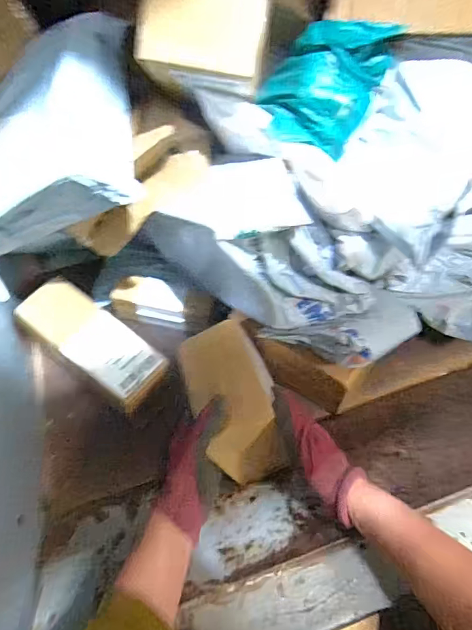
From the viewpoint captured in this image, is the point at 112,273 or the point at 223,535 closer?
the point at 223,535

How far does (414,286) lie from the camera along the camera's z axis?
0.644m

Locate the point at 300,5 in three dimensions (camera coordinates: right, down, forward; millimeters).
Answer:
(73, -346, 491)

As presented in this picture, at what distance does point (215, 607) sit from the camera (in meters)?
0.435

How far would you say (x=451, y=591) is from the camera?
341mm

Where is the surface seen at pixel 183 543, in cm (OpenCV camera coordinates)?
(-5.1, 22.2, 42.8)

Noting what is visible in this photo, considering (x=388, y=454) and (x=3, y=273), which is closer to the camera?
(x=388, y=454)

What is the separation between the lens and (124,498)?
574mm

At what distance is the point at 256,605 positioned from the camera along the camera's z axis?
17.01 inches

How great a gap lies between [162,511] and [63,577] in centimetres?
15.9

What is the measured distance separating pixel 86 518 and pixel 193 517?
0.192 metres

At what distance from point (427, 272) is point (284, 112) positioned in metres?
0.321

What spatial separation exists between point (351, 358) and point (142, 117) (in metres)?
0.388

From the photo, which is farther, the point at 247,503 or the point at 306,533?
the point at 247,503

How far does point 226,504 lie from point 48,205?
40.3 cm

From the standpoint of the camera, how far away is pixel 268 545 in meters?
0.472

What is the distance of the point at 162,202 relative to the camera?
562mm

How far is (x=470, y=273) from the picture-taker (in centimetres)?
63.6

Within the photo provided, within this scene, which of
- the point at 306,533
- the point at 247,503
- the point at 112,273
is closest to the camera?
the point at 306,533

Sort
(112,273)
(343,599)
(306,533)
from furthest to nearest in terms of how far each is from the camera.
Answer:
(112,273), (306,533), (343,599)

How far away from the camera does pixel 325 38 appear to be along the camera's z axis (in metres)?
0.454

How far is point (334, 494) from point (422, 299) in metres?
0.355

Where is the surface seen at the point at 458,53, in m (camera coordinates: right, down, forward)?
(0.223, -0.262, 0.441)
